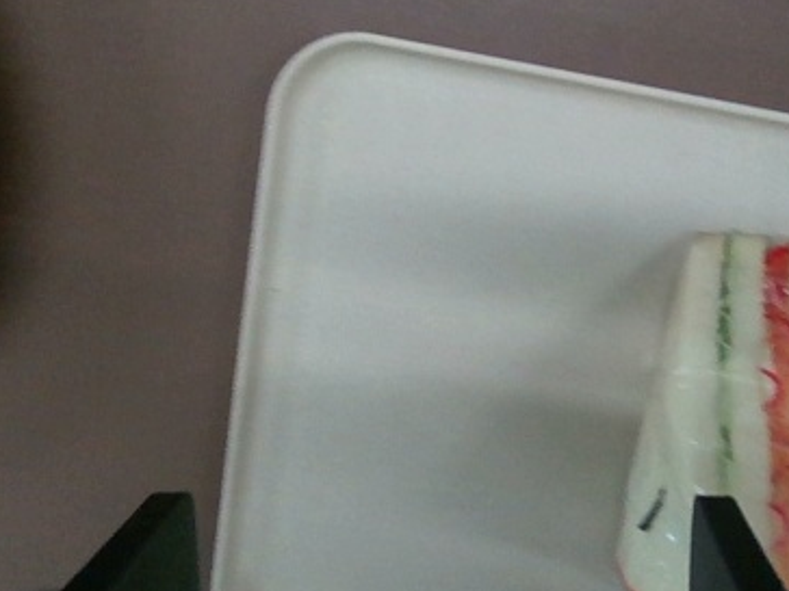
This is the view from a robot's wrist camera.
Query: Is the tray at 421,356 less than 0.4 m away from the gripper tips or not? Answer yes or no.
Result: yes
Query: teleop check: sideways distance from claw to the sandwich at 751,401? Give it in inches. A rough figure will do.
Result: 3 in to the right
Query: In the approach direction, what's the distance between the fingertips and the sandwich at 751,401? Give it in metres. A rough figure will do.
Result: 0.10 m
